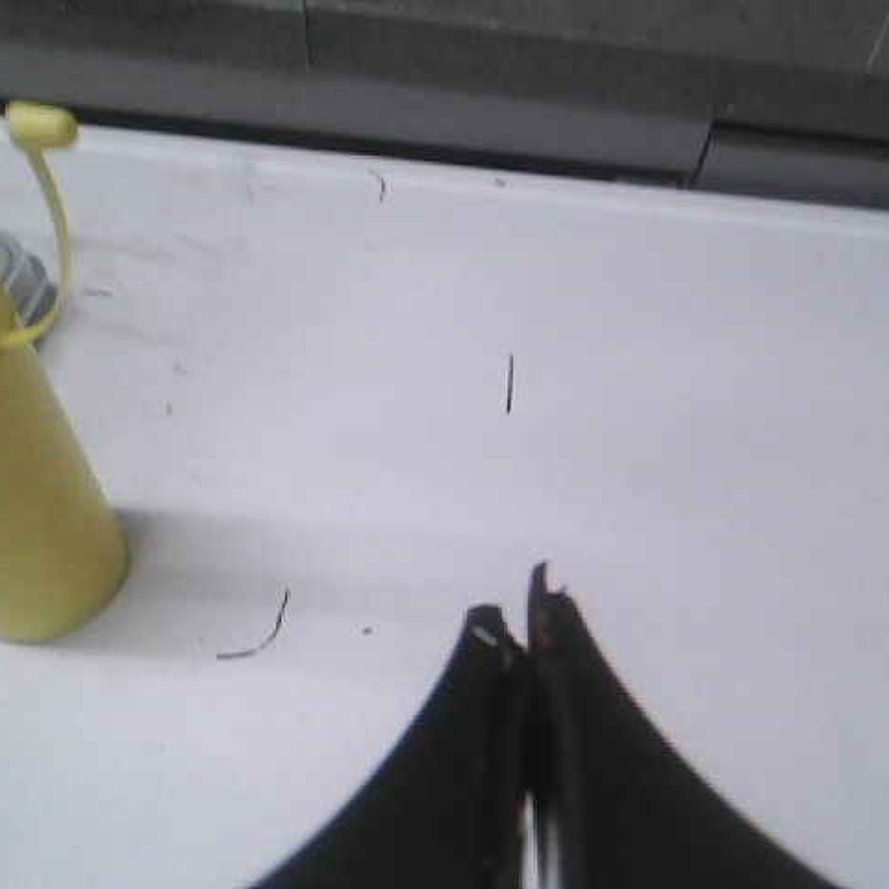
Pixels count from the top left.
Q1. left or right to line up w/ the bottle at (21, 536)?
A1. left

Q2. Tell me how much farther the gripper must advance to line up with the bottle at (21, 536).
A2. 0.164 m

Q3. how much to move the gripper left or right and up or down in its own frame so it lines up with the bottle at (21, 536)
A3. left by 0.160 m; down by 0.066 m

